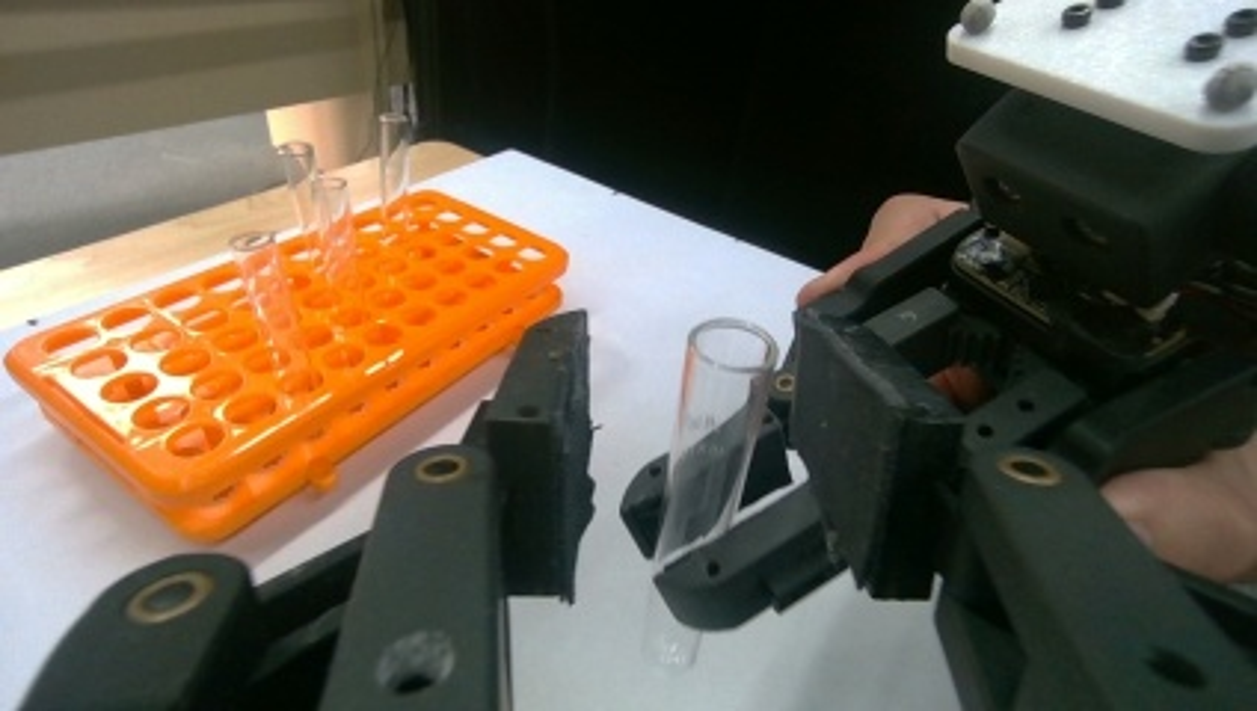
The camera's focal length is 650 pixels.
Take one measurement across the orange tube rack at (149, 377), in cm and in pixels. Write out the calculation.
Real span ≈ 23.5 cm
Edge pixels: (91, 450), (564, 268)
Span in the image = √((564 - 91)² + (450 - 268)²) = 507 px
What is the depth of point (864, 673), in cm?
25.5
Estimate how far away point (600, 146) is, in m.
1.338
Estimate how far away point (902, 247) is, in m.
0.160
